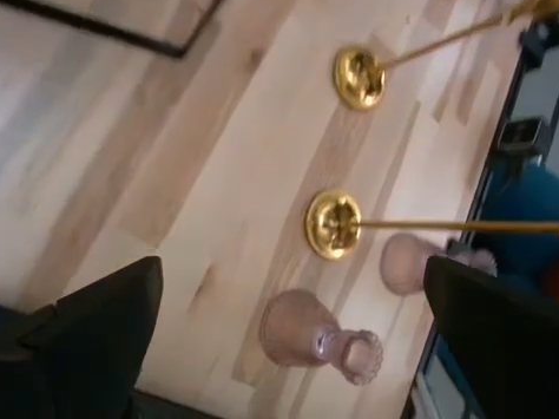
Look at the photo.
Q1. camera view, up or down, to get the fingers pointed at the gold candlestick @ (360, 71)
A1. Up

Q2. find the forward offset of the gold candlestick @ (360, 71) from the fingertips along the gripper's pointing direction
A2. About 32.3 cm

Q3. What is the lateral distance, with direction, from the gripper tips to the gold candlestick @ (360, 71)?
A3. 9.0 cm right

